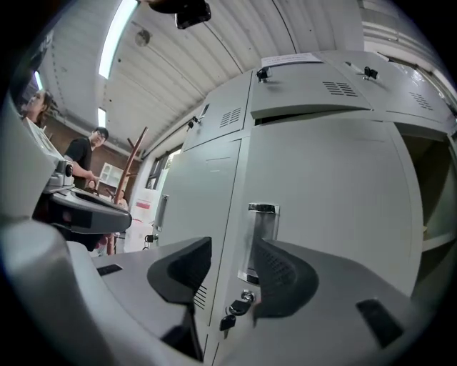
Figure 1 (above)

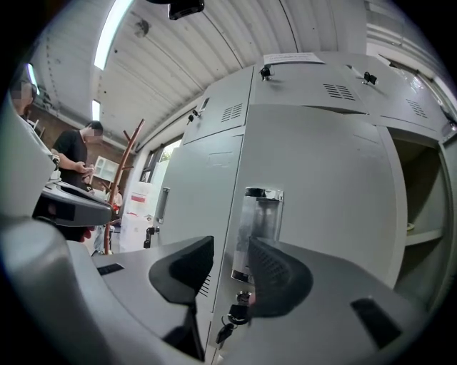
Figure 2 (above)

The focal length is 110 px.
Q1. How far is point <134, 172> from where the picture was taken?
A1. approximately 2932 mm

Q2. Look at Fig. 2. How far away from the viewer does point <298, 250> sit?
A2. approximately 65 mm

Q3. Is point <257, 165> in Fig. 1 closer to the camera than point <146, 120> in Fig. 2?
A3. yes

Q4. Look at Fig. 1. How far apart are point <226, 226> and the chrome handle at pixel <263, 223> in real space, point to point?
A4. approximately 68 mm

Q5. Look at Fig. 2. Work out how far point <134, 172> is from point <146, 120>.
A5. approximately 1818 mm

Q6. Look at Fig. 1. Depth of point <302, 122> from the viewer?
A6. approximately 162 mm

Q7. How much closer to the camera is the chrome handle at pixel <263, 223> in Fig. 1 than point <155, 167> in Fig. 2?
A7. 2546 mm

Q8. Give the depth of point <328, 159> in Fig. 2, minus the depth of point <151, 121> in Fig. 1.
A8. -1991 mm

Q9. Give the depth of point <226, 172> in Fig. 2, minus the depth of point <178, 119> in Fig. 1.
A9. -1829 mm

